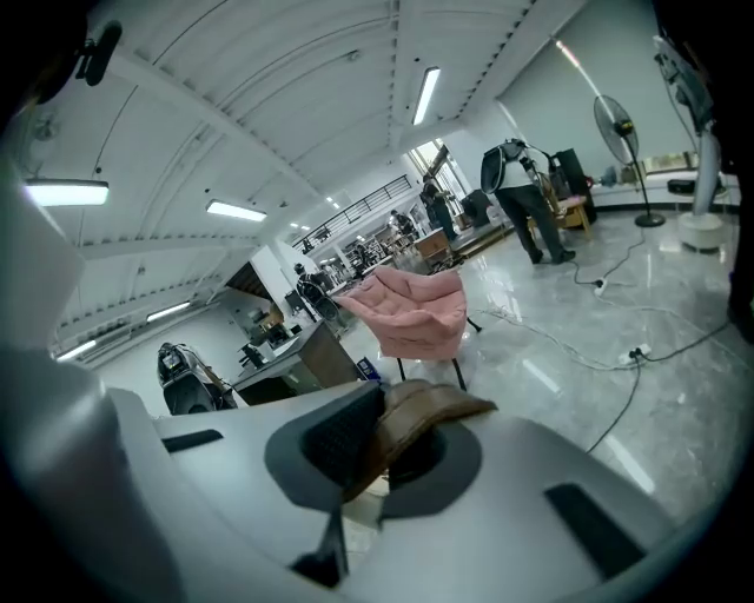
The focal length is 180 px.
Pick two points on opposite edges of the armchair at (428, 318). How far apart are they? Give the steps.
True span ≈ 68.3 cm
Edge pixels: (386, 354), (462, 290)
Span in the image = sqrt((462 - 386)^2 + (354 - 290)^2) = 99 px
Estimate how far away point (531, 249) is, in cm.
154.2
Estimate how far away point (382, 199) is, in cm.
574.6
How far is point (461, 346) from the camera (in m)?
1.319
